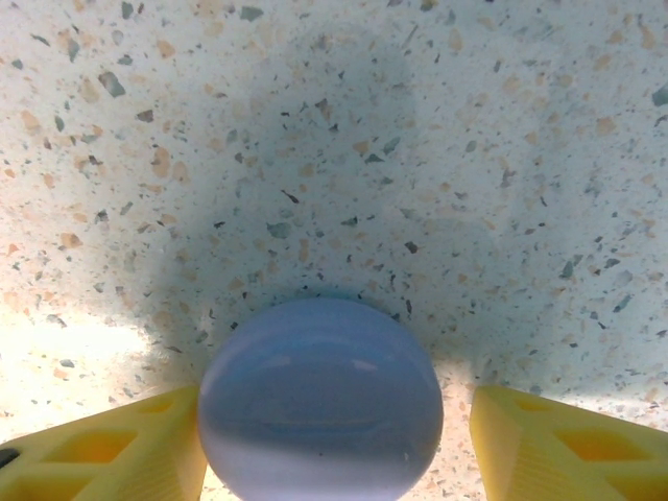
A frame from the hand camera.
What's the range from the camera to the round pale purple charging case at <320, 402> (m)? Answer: 0.074
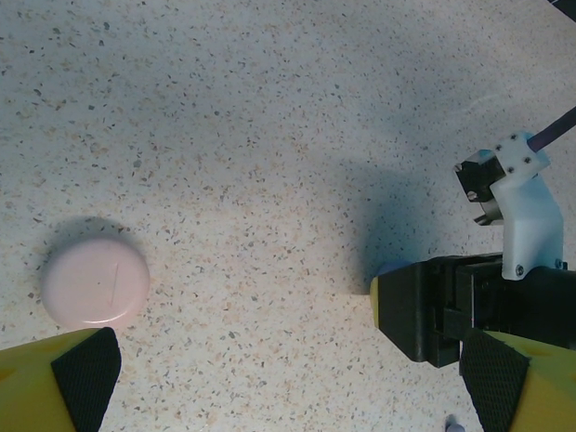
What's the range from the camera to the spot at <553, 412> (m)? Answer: 0.065
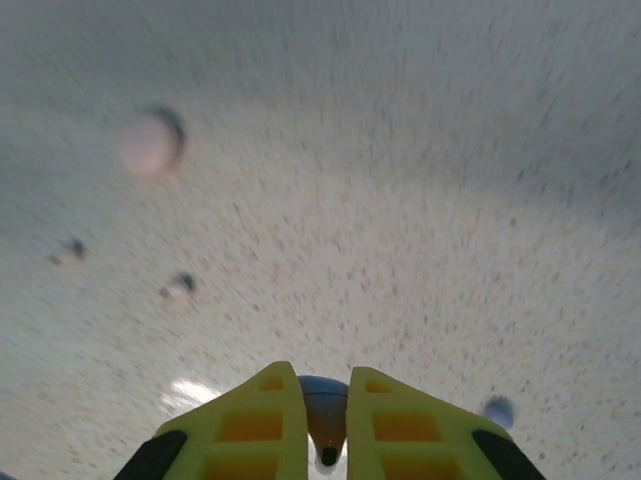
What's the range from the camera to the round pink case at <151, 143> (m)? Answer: 0.286
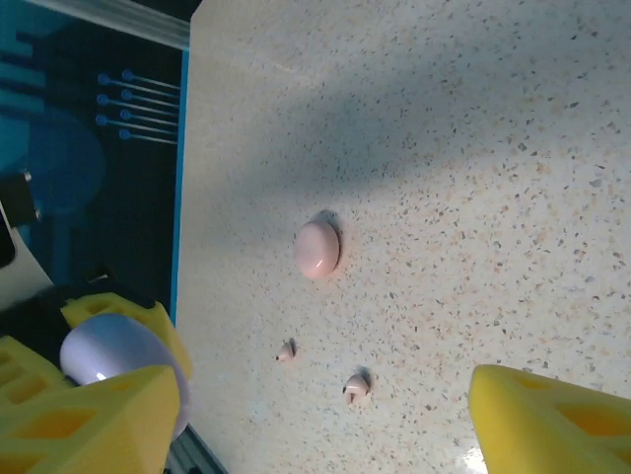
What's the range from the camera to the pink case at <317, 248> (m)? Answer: 0.312
